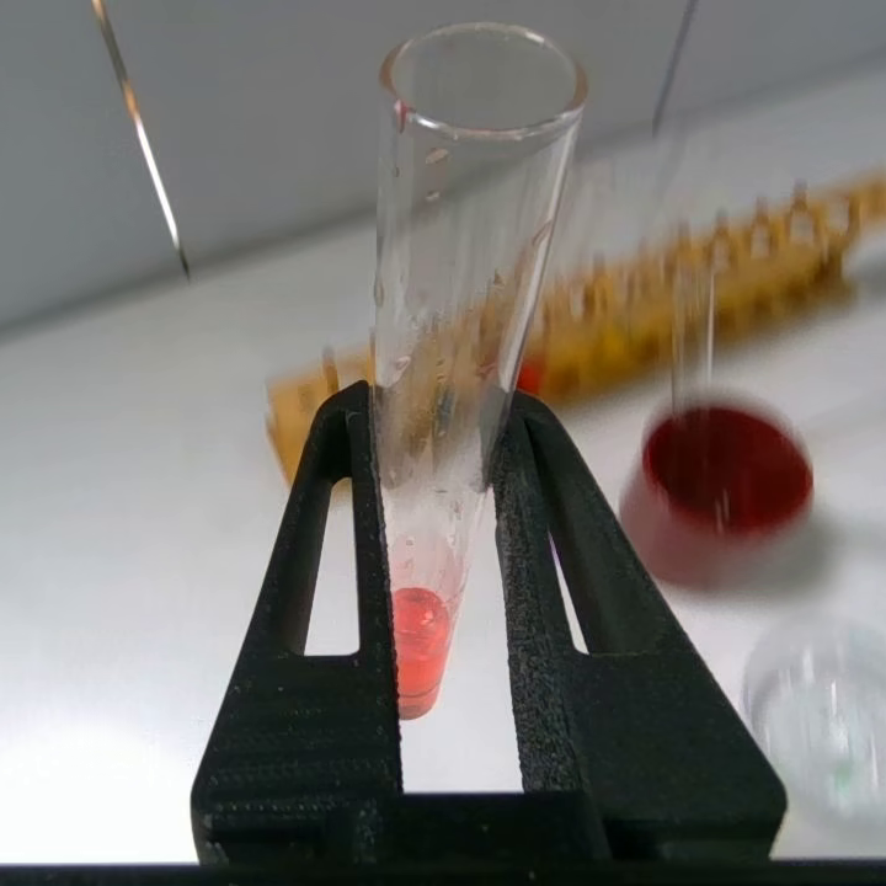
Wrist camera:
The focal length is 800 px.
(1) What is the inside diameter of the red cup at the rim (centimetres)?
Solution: 7.4 cm.
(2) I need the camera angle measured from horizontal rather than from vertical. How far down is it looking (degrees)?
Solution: 58 degrees.
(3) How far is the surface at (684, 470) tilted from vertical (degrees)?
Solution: 24 degrees.
